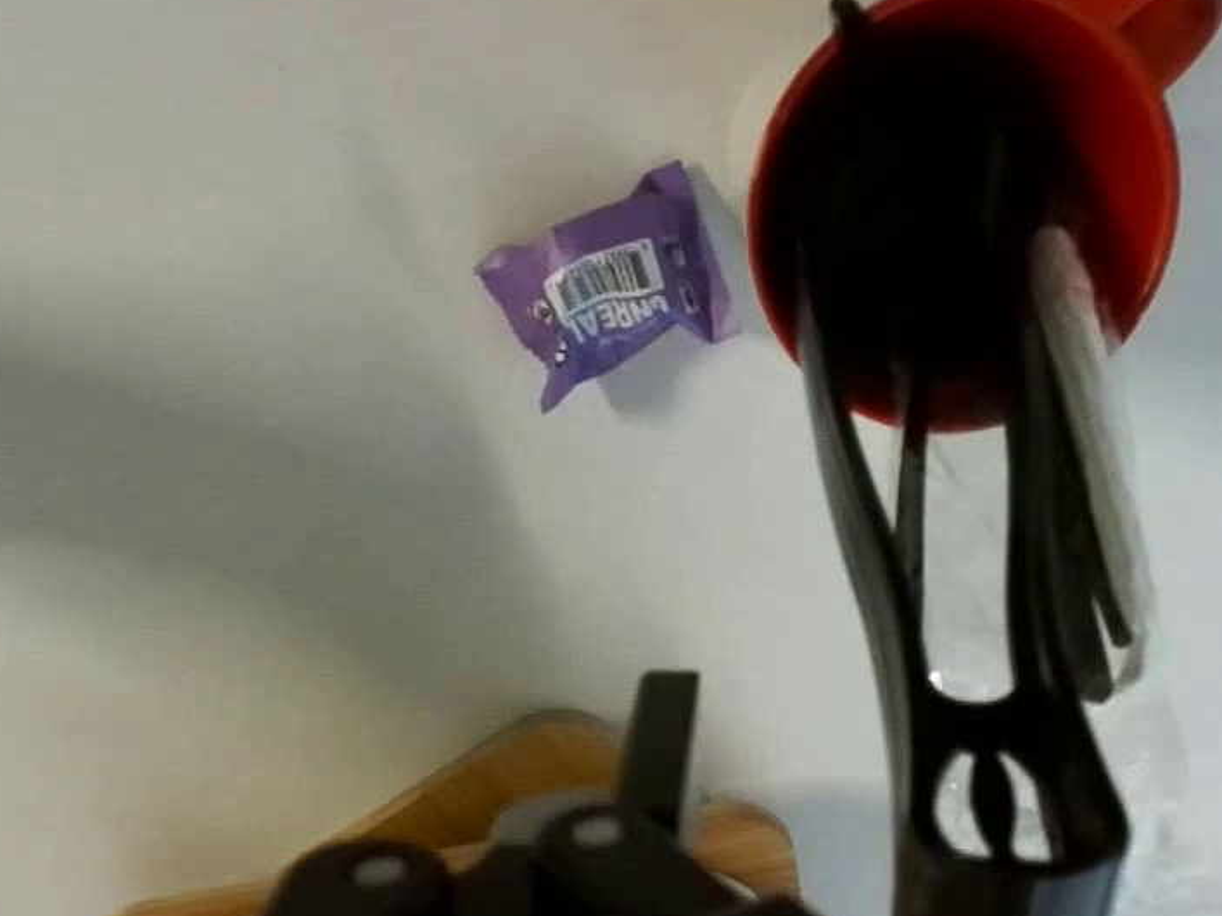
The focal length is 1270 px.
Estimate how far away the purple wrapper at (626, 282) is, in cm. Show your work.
Physical span ≈ 5.8 cm
Opposite edges: (516, 334), (709, 244)
Span in pixels = √((709 - 516)² + (334 - 244)²) = 213 px
Depth = focal length · physical span / span in pixels = 1270 · 5.8 / 213 = 34.6 cm
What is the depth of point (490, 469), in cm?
37.4
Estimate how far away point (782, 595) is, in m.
0.404
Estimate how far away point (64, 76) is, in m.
0.317
